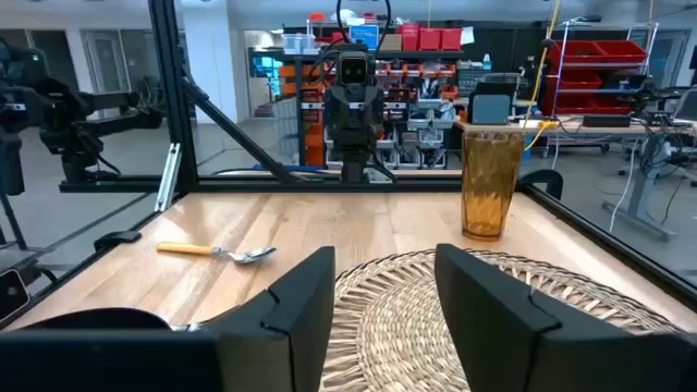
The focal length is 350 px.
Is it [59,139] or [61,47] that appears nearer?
[59,139]

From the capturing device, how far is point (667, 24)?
433.4 centimetres

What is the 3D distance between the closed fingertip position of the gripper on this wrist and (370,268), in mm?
355

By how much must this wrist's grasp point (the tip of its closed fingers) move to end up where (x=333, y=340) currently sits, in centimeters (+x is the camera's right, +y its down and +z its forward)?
(-2.6, 11.4, 22.3)

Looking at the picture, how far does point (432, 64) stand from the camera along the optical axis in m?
2.246

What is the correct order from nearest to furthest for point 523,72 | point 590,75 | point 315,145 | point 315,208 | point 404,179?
point 315,208, point 404,179, point 315,145, point 590,75, point 523,72

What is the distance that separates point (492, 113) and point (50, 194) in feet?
12.819

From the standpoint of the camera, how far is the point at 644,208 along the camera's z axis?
2730 mm

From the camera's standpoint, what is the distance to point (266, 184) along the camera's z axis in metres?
0.772

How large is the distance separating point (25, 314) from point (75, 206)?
3.416 metres

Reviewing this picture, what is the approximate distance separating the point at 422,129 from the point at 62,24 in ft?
15.641

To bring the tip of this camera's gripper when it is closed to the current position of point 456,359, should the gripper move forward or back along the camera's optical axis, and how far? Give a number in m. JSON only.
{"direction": "forward", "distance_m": 0.198}

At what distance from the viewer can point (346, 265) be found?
0.476 meters

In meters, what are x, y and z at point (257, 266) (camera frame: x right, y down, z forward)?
(-0.124, 0.089, 0.474)

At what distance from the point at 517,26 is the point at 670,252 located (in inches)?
129.25

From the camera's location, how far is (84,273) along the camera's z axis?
0.454 m

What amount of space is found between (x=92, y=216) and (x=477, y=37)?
15.263 ft

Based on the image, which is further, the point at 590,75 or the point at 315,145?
the point at 590,75

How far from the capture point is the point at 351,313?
1.216 ft

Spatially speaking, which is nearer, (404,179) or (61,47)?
(404,179)

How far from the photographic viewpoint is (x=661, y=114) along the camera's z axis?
2.361m

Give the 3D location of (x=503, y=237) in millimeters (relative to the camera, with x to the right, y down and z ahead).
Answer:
(241, 59, 550)

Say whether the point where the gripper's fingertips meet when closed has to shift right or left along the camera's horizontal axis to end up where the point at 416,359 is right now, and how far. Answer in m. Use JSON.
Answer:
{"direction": "right", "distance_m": 0.048}

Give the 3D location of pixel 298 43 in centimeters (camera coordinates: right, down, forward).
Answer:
(-39.4, -122.0, 273.1)

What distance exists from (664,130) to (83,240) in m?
4.059

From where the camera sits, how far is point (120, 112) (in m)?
0.883

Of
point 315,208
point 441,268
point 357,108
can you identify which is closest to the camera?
point 441,268
